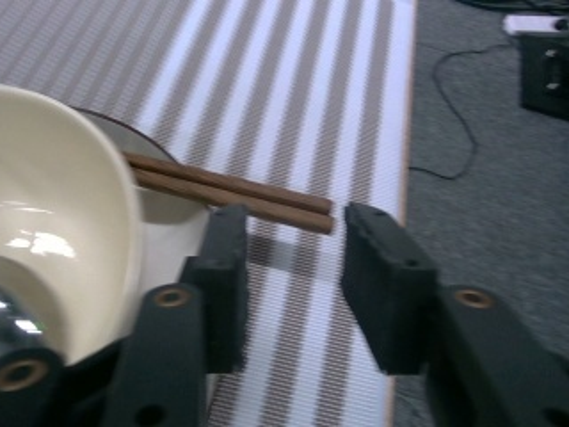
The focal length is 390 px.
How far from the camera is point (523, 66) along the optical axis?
124.5 cm

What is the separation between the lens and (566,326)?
36.07 inches

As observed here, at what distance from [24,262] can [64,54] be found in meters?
0.141

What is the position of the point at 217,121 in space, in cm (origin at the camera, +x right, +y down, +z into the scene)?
(-3.8, -5.2, 21.9)

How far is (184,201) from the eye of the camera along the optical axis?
0.553 feet

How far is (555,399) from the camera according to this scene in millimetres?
51

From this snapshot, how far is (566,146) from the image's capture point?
1.149 meters

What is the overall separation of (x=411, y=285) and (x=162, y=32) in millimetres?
233

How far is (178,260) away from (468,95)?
4.009ft

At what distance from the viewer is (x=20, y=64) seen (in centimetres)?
21.5

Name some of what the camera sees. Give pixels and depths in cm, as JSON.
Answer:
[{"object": "striped mat", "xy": [313, 80], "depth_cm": 24.2}, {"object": "cream bowl", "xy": [38, 205], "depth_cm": 14.7}]

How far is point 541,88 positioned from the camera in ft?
3.982

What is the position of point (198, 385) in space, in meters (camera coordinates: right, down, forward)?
(-0.012, 0.023, 0.051)

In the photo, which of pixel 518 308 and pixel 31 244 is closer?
pixel 31 244

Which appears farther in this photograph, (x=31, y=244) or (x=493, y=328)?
(x=31, y=244)

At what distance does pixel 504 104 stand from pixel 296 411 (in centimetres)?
127.3

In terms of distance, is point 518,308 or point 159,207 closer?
point 159,207

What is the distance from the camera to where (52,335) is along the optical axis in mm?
140
